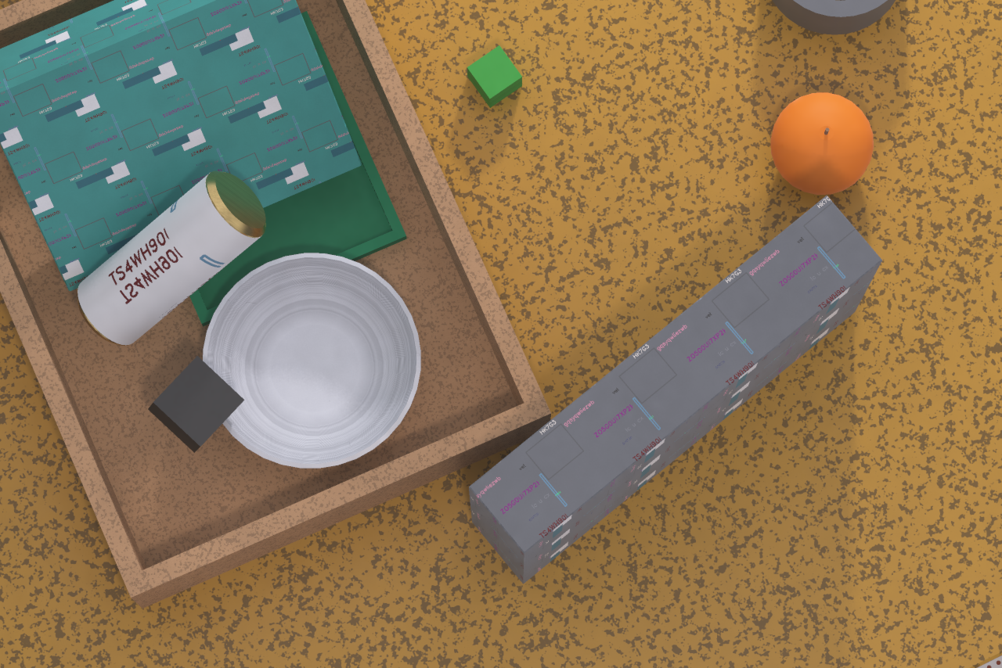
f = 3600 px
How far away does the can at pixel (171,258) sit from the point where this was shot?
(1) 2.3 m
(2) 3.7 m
1
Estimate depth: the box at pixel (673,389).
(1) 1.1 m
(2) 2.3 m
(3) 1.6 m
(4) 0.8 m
2
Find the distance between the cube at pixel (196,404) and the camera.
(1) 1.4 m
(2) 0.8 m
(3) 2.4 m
3
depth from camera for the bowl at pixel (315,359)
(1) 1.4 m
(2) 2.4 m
2
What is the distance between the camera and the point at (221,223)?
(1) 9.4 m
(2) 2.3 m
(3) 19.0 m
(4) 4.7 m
2
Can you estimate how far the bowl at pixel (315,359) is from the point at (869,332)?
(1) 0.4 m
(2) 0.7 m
1
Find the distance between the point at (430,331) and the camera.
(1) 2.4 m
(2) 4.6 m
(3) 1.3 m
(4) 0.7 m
1
